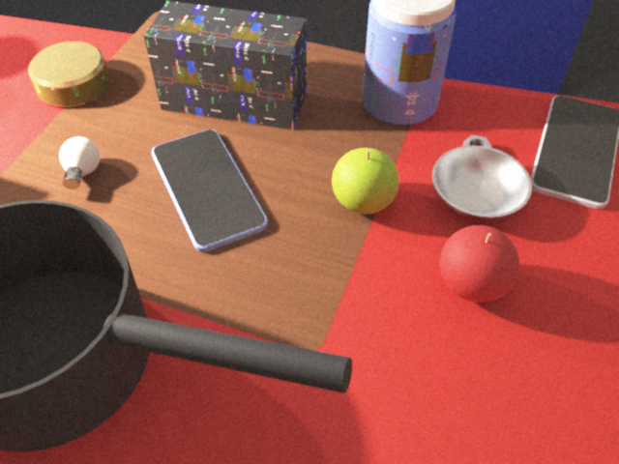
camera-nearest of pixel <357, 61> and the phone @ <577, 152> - the phone @ <577, 152>
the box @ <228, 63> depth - 63.9 cm
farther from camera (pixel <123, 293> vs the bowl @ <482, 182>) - the bowl @ <482, 182>
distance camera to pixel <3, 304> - 54.4 cm
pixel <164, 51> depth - 64.5 cm
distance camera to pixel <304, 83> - 70.6 cm
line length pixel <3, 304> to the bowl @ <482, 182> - 46.5 cm
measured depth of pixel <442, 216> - 61.3 cm
